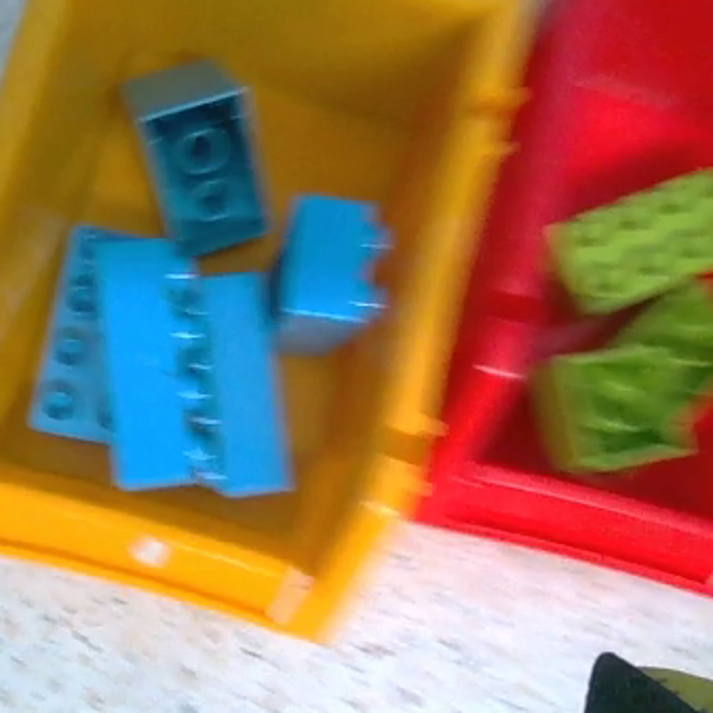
> Would a robot be mistaken if it reported that the small green square lego at (621, 254) appears left of the dark blue lego at (193, 117) in the camera image?
1: yes
2: no
1
> If the gripper ignored the item closer to the image's bottom edge, which of the small green square lego at (621, 254) or the dark blue lego at (193, 117) would it pick?
1: the dark blue lego
2: the small green square lego
1
> Put a dot at the midpoint of the small green square lego at (621, 254) and the dark blue lego at (193, 117): is the small green square lego at (621, 254) to the dot's right or left?
1: left
2: right
2
> With a gradient filter shading the upper part of the frame, which of the dark blue lego at (193, 117) or the small green square lego at (621, 254) receives heavier shading?
1: the dark blue lego
2: the small green square lego
1
